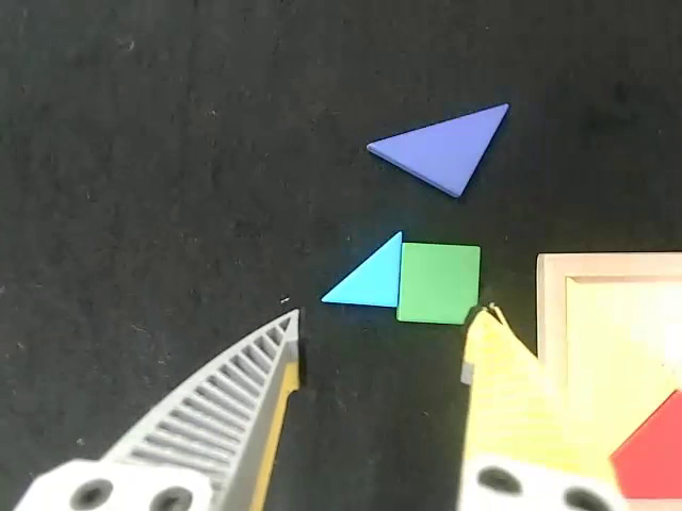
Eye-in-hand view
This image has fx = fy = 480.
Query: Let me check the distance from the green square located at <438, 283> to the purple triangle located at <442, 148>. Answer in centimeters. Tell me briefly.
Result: Looks like 5.9cm.
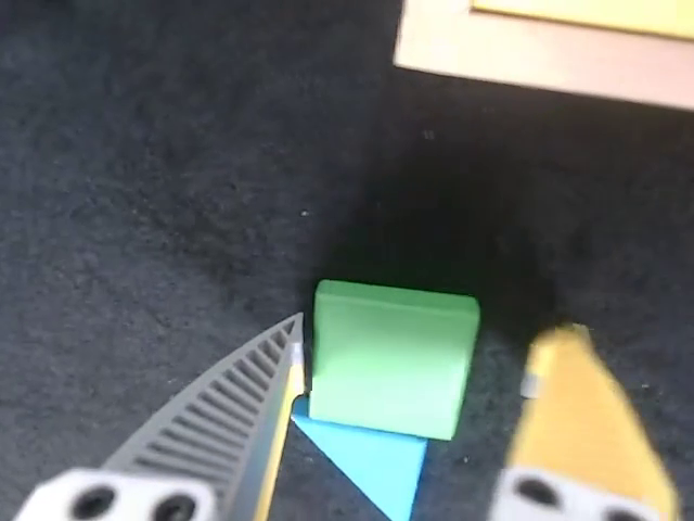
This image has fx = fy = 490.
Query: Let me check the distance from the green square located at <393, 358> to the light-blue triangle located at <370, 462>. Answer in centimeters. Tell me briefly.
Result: Looks like 3.0cm.
